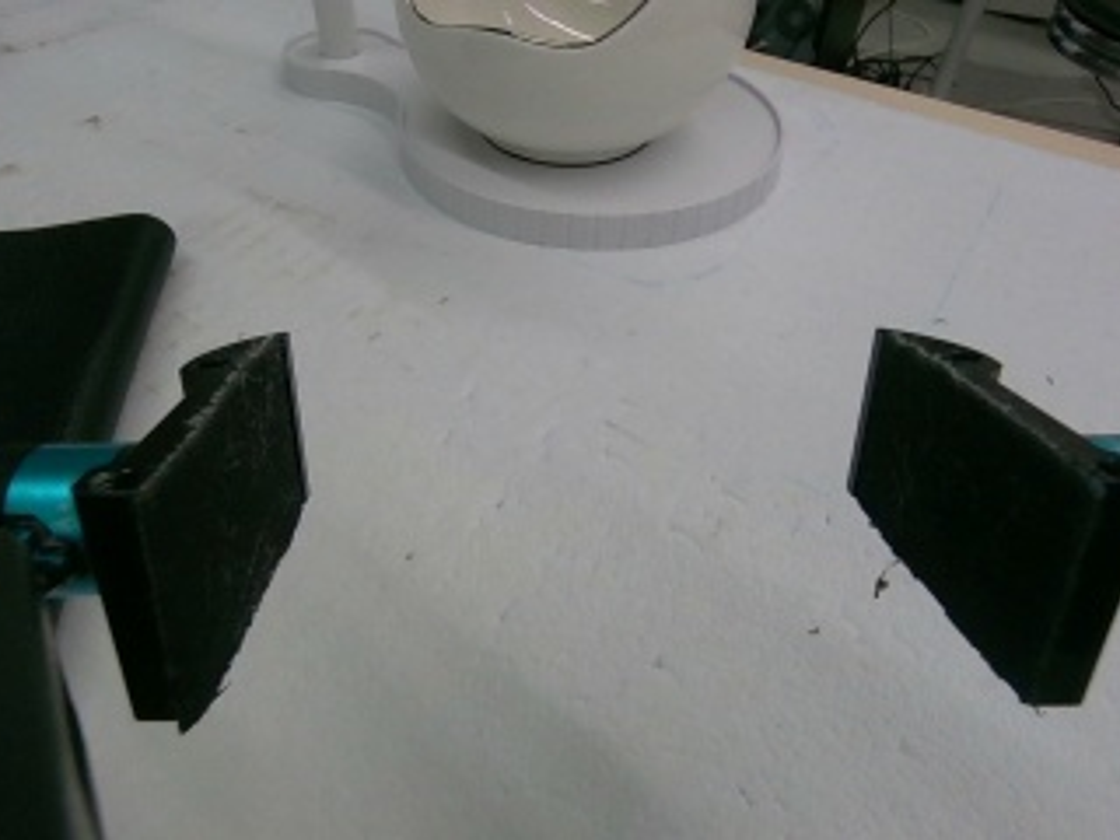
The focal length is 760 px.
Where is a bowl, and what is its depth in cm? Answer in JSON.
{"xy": [572, 78], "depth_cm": 25.3}
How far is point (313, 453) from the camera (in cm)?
21.6
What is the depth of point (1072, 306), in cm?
26.2
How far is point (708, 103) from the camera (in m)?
0.346
